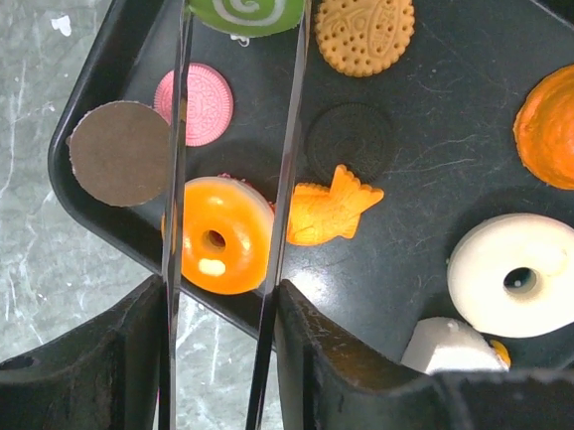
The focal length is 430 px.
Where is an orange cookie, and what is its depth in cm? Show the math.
Position in the image: (362, 19)
Endpoints: (316, 34), (412, 34)
Apparent span = 412 - 316 = 96 px
Real span ≈ 4.7 cm
Depth = focal length · real span / apparent span = 430 · 4.7 / 96 = 21.1 cm
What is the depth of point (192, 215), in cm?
23.1
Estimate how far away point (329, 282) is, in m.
0.266
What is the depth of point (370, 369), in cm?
7.2
